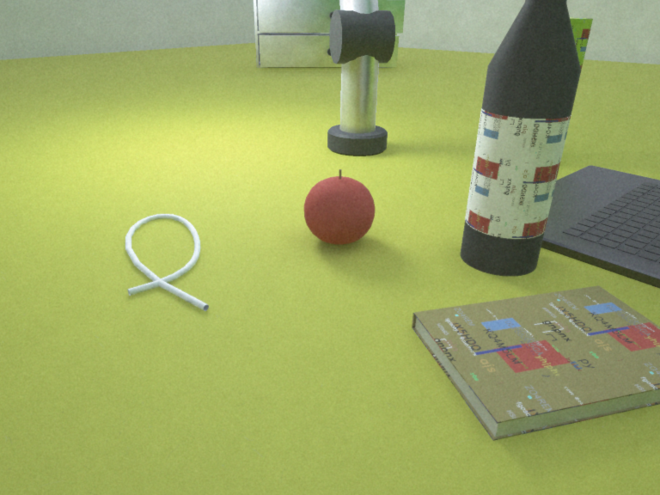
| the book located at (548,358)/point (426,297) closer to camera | book located at (548,358) |
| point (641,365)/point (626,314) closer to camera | point (641,365) |
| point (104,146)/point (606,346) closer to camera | point (606,346) |
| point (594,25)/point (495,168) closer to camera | point (495,168) |
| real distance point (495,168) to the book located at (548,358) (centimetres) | 17.9 |
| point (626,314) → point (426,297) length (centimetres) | 15.8 |
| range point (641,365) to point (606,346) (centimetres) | 2.5 |
